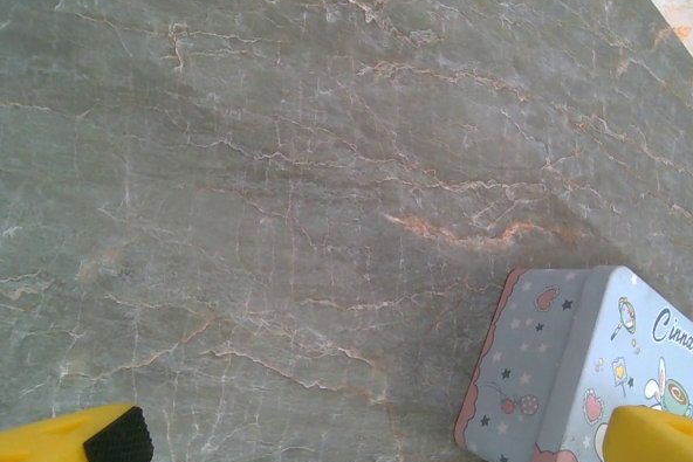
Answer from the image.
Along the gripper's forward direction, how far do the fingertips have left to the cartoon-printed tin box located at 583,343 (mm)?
127 mm
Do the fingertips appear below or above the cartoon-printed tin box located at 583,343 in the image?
below
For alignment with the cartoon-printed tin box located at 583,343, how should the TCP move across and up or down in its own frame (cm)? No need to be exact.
right: 11 cm / down: 7 cm
